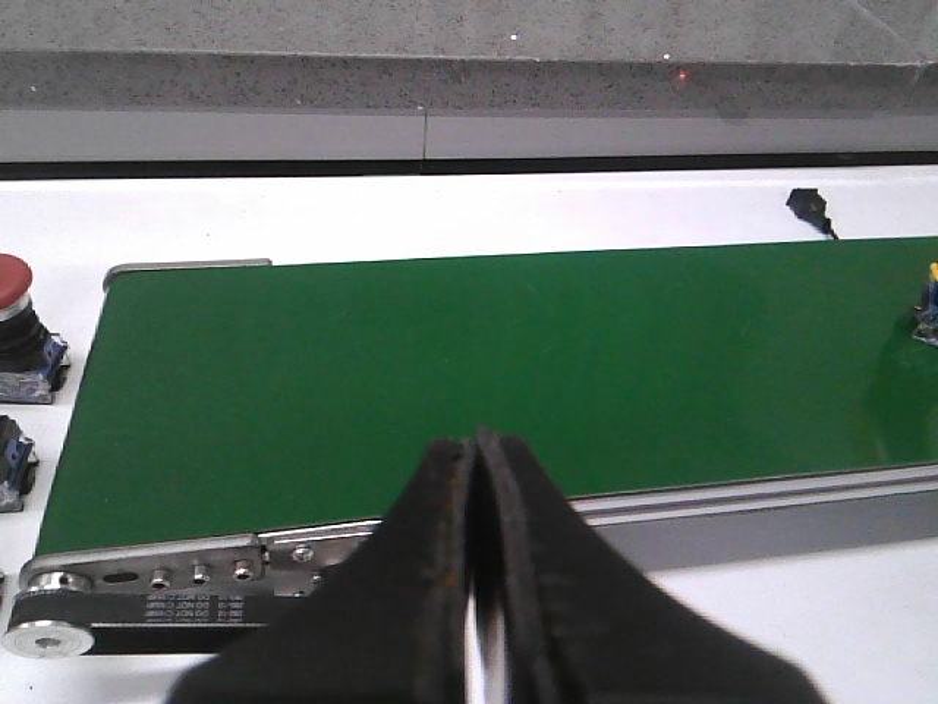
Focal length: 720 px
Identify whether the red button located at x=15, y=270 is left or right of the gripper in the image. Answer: Left.
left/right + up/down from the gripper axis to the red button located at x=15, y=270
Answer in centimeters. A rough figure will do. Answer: Left: 21 centimeters, down: 3 centimeters.
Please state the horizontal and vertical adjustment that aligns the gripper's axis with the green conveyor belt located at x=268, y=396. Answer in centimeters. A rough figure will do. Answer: Left: 8 centimeters, down: 7 centimeters.
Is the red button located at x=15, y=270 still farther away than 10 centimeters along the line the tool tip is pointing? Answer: Yes.
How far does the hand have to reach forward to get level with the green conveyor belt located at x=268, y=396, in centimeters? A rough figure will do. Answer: About 19 centimeters.
